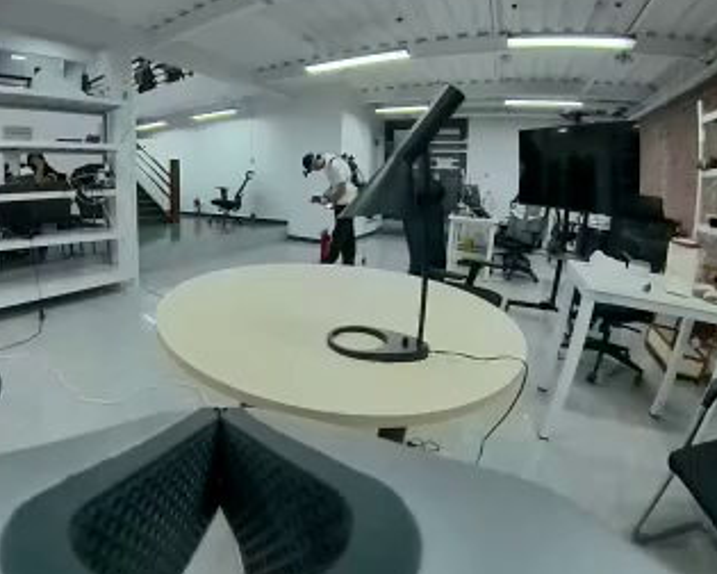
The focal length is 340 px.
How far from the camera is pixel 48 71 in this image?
5.218 m

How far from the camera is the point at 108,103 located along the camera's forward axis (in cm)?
231.0

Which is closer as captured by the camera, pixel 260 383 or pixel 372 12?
pixel 260 383

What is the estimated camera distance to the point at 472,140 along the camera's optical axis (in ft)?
20.563

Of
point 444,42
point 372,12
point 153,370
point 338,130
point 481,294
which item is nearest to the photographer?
point 153,370

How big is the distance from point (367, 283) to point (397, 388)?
27.86 inches

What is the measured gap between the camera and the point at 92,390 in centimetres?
156.0

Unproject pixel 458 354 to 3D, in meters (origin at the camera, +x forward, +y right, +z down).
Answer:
(0.841, 0.230, 0.152)

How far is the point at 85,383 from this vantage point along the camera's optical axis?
1.590m

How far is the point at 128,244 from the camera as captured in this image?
3131 mm

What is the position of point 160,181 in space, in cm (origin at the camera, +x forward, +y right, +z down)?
(511.3, -332.9, -182.5)

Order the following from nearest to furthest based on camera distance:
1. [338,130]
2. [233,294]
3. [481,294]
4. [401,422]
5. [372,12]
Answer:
[401,422]
[233,294]
[481,294]
[372,12]
[338,130]

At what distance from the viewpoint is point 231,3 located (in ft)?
8.204

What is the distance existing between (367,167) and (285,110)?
1.787 metres

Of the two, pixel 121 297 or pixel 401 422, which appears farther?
pixel 121 297

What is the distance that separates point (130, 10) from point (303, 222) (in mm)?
4335

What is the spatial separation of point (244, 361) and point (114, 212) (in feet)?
10.983

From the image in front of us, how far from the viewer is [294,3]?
2.839 metres

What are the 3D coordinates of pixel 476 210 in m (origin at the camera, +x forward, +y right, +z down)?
(4.682, 1.566, -0.945)

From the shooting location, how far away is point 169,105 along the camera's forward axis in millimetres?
4735

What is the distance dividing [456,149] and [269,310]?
6207mm

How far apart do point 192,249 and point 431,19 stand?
424.5 cm
